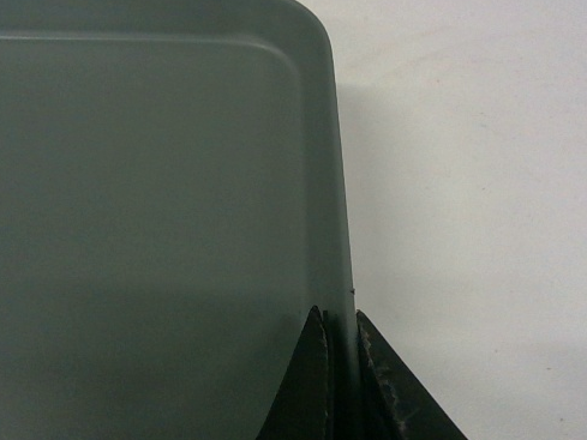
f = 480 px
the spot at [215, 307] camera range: 107 millimetres
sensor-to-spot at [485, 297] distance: 153 millimetres
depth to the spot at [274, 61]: 155 millimetres
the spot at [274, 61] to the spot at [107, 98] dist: 54 millimetres
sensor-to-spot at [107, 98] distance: 147 millimetres
